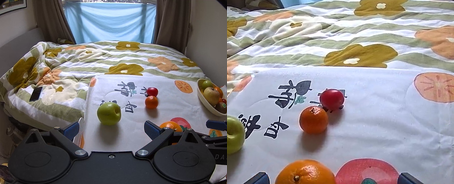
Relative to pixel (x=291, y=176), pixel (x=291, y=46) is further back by 742 mm.
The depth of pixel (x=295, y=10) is 1172 mm.
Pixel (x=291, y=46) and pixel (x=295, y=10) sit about 359 mm from each other.
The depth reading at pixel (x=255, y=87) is 393 mm.
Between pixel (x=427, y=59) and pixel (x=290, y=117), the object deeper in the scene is pixel (x=427, y=59).
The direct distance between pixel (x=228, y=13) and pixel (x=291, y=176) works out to 1442 mm.
